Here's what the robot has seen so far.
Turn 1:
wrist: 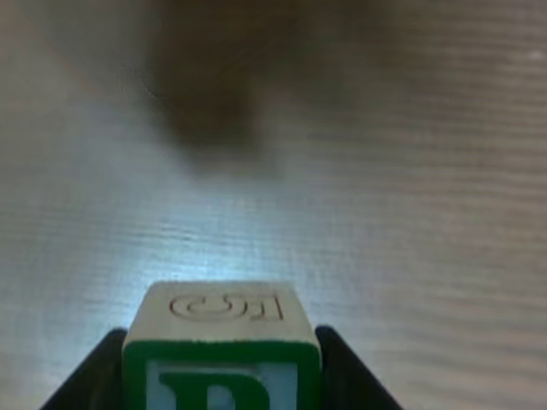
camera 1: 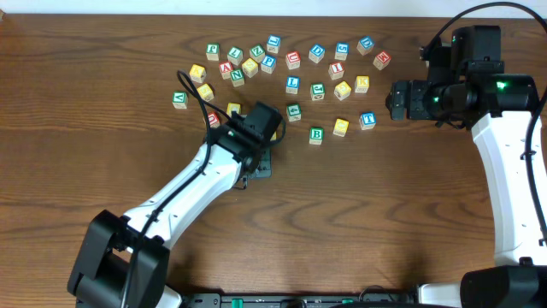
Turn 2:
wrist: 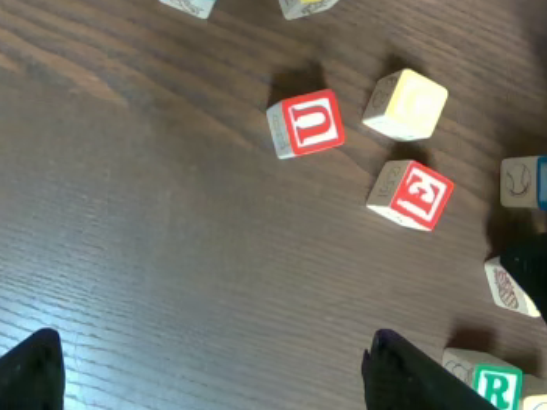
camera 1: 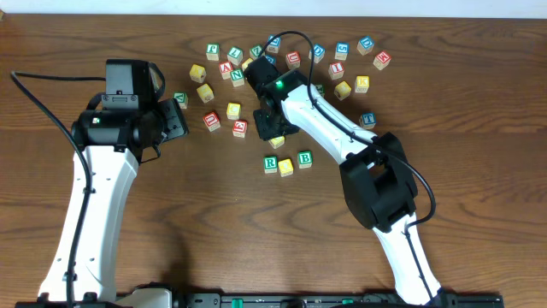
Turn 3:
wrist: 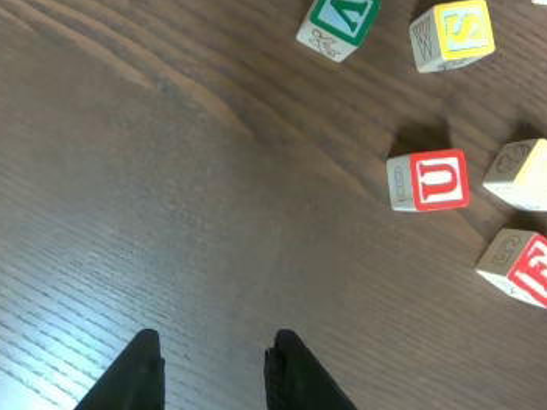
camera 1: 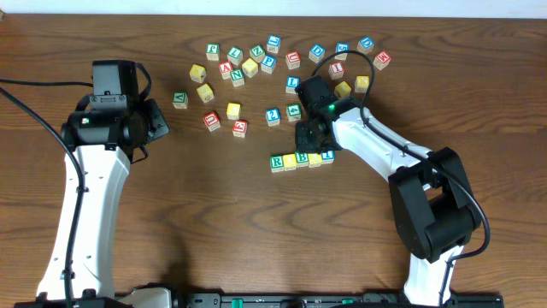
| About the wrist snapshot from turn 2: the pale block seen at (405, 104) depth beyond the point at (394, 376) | 197 mm |
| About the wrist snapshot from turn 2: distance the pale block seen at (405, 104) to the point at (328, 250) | 93 mm |
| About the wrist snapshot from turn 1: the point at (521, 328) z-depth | 186 mm |
